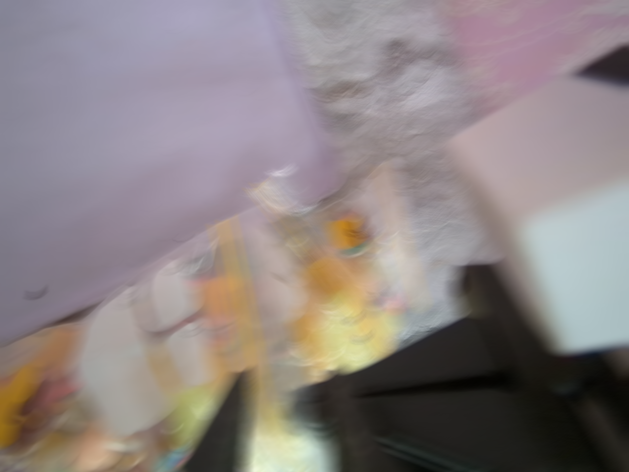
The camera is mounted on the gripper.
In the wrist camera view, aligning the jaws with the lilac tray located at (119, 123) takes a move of 123 millimetres left and 67 millimetres up.
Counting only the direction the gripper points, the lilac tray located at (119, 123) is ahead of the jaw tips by 142 millimetres.
